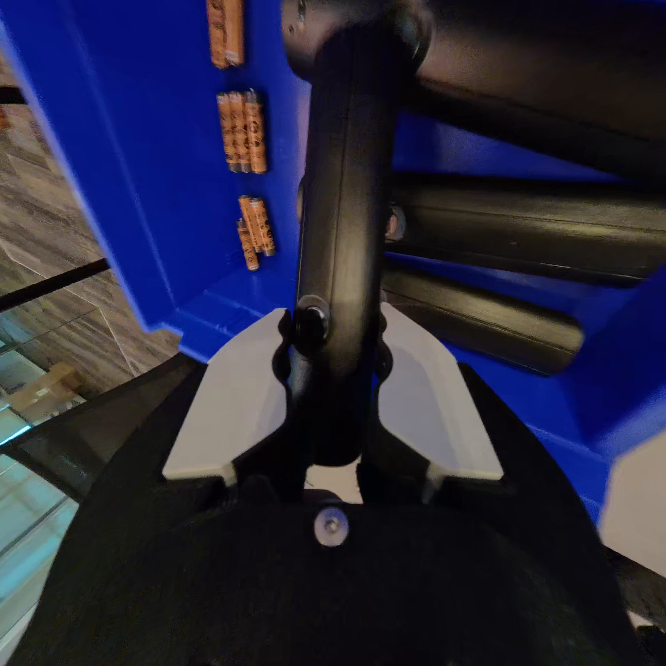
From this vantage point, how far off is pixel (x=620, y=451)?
14.3 centimeters
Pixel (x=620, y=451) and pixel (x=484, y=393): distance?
12.6 centimeters
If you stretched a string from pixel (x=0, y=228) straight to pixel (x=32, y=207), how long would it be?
97.1 centimeters
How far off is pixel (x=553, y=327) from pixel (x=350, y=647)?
17.1 centimeters
